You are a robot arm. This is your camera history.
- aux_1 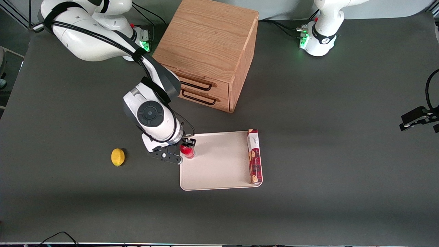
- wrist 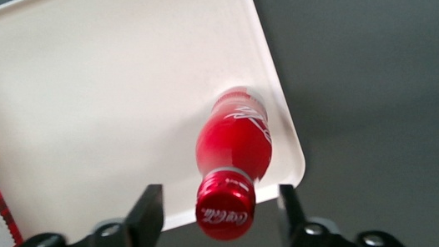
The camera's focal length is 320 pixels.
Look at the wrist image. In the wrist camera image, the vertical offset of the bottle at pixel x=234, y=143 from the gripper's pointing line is 17 millimetres up.
